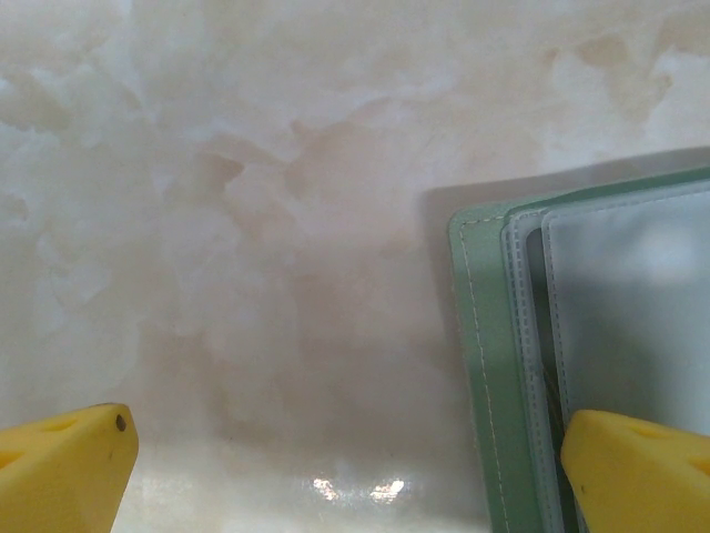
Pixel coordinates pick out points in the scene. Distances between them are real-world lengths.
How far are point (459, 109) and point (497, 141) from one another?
12mm

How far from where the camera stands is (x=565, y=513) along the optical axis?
0.099m

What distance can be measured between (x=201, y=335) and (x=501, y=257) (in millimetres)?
80

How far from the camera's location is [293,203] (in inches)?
4.45

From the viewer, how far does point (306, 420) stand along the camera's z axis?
0.114m

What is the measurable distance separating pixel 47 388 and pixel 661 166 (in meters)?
0.173

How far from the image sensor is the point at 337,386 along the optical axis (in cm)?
11.2

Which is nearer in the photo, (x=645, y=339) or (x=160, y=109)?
(x=645, y=339)

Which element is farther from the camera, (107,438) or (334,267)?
(334,267)

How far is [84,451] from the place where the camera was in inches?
3.04

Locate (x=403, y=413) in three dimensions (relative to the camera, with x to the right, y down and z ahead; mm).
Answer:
(14, 36, 109)

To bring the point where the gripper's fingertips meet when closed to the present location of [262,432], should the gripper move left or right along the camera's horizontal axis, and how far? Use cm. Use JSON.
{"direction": "left", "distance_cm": 2.4}

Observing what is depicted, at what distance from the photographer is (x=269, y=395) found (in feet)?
0.379

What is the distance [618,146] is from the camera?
98mm

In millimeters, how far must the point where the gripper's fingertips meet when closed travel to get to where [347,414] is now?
18

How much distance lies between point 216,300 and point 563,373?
0.286ft

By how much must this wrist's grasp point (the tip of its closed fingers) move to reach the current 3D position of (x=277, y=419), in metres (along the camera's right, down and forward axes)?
(-0.019, 0.005, 0.021)

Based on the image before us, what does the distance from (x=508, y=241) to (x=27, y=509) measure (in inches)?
3.92

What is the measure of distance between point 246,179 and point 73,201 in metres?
0.054

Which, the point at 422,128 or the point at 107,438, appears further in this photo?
the point at 422,128

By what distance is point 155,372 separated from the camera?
0.399ft

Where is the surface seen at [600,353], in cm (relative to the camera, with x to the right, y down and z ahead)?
(5.6, 1.8, 9.5)

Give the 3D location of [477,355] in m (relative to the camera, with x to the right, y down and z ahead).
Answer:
(0.031, 0.020, 0.103)

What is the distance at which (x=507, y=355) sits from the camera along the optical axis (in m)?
0.100

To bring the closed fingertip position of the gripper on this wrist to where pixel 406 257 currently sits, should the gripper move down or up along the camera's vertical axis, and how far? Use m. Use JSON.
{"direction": "up", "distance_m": 0.037}
